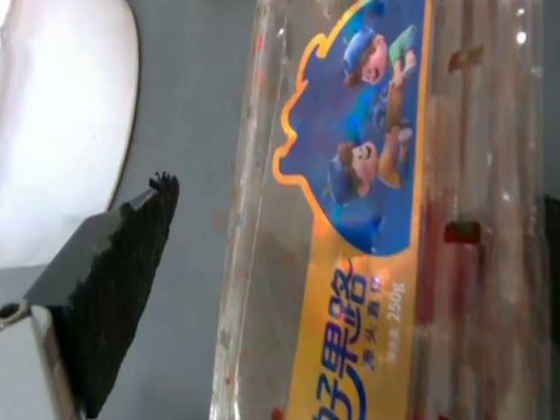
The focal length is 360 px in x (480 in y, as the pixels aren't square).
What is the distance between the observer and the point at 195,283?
20.0 cm

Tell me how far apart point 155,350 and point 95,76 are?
5.60 inches

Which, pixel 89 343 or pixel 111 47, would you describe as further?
pixel 111 47

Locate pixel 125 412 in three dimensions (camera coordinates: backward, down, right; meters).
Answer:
(-0.229, 0.094, -0.095)

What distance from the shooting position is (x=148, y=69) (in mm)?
262

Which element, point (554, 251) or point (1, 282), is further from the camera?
point (1, 282)

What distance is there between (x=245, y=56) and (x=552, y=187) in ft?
0.48

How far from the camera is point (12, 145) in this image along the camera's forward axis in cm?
21.2

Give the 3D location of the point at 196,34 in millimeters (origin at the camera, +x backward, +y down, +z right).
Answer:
(-226, -83, -52)

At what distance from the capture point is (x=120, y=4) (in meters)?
0.27

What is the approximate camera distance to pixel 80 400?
0.08m

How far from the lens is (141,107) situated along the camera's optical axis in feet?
0.86

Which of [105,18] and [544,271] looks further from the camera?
[105,18]

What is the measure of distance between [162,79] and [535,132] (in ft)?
0.72

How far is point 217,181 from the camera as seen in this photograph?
19.8 cm

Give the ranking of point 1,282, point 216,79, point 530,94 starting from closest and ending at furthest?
point 530,94 → point 216,79 → point 1,282

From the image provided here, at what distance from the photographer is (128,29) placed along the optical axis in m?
0.27

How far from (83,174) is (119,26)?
0.09m

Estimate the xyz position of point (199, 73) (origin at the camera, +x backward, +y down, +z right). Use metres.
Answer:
(-0.220, -0.063, -0.049)

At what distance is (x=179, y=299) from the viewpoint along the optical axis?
8.16 inches

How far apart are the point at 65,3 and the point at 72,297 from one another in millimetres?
218

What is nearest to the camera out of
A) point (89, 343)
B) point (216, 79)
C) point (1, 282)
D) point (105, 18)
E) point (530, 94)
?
point (89, 343)
